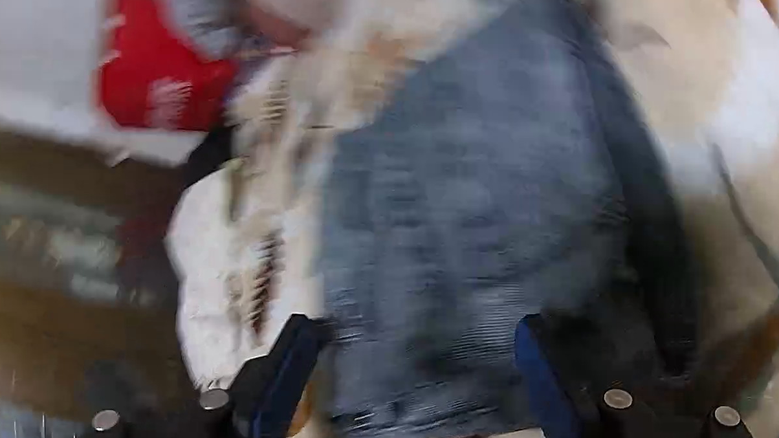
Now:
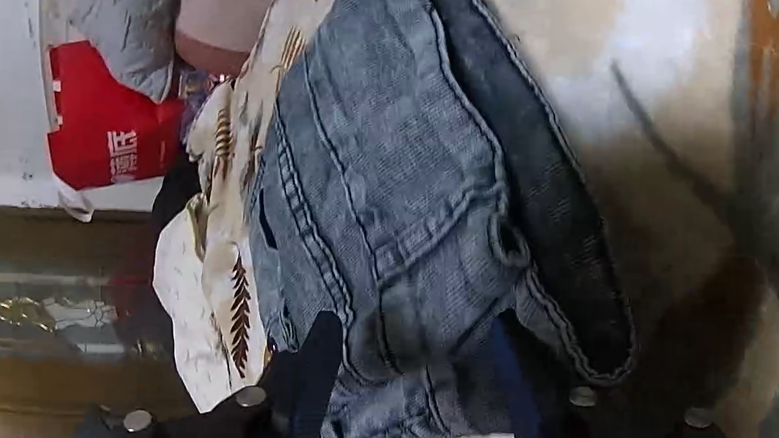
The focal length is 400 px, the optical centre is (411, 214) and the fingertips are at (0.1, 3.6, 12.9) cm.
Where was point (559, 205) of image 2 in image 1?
[659, 244]
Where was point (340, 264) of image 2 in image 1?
[445, 258]
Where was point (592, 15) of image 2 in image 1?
[701, 93]
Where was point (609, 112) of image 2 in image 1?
[704, 179]
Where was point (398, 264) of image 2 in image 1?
[508, 268]
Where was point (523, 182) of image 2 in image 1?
[634, 220]
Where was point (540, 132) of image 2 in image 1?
[650, 180]
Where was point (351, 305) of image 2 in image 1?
[440, 293]
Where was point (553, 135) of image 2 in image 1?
[661, 186]
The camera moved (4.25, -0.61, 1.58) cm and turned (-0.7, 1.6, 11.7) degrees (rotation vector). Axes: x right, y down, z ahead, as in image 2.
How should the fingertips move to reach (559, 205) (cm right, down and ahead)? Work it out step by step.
Match in image 1: (659, 244)
Lens distortion: too large to triangulate
Depth ≈ 11.1 cm
Right of the camera ≈ 4.3 cm
Down from the camera ≈ -0.3 cm
Offset = (right, down, depth) - fingertips = (4.3, -0.3, 11.1) - (0.1, 3.6, 12.9) = (4.2, -3.9, -1.8) cm
Would the fingertips close on that exact spot? no
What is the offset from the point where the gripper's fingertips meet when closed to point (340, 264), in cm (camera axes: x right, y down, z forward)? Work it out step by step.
Match in image 1: (445, 258)
Lens distortion: small
With the camera's turn undone = (445, 258) rotated by (0.7, -1.6, -11.7) degrees = (442, 246)
Parallax in x = 442 - 340 = 102 px
Pixels from centre = 442 - 411 = 31 px
Depth = (focal length * move right - pixels from centre * move ahead) / parallax = (400 * 4.25 - 31 * 1.58) / 102 = (1700 - 48.98) / 102 = 1651.02 / 102 = 16.2 cm
Right of the camera = (x - centre x) * depth / focal length = (340 - 411) * 16.2 / 400 = -2.9 cm
Down from the camera = (y - centre y) * depth / focal length = (264 - 214) * 16.2 / 400 = 2.0 cm
Offset = (right, down, depth) - fingertips = (-2.9, 2.0, 16.2) - (0.1, 3.6, 12.9) = (-3.0, -1.6, 3.3) cm
Would the fingertips close on that exact spot? no
